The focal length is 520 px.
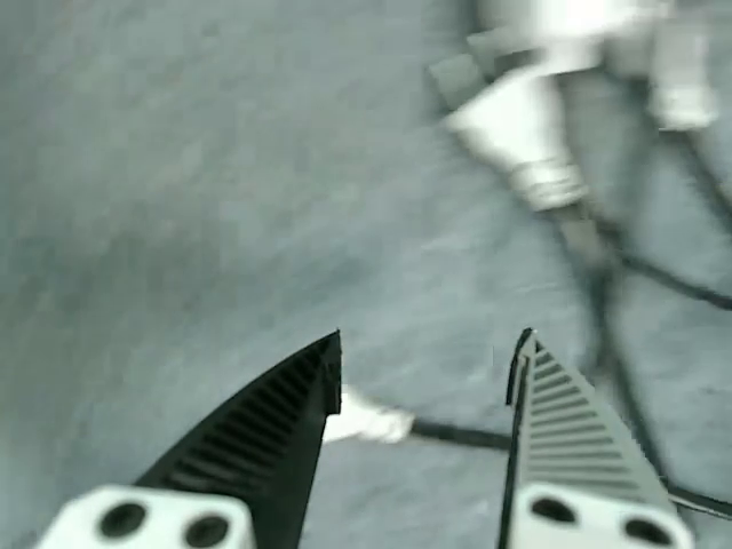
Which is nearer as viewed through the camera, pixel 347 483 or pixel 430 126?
pixel 430 126

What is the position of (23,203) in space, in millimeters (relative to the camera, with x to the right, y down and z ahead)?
(-115, -24, 174)

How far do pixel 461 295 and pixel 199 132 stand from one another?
0.096 m

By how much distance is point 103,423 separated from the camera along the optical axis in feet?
0.632

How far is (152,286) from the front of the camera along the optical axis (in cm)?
17.6

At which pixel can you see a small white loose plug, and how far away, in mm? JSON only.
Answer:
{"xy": [368, 424], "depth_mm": 171}

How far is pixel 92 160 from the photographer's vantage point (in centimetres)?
16.7

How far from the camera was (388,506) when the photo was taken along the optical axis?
187mm

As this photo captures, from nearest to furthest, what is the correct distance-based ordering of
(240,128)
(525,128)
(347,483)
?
(525,128), (240,128), (347,483)

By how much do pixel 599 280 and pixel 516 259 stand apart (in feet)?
0.085

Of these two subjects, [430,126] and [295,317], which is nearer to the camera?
[430,126]

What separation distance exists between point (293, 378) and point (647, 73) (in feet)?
0.410

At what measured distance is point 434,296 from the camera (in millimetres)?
165

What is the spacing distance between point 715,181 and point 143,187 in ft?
0.565

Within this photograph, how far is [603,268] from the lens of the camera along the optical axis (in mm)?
156

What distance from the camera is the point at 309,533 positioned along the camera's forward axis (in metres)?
0.194

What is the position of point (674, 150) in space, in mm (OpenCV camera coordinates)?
(87, -35, 147)

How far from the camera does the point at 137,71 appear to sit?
158 millimetres
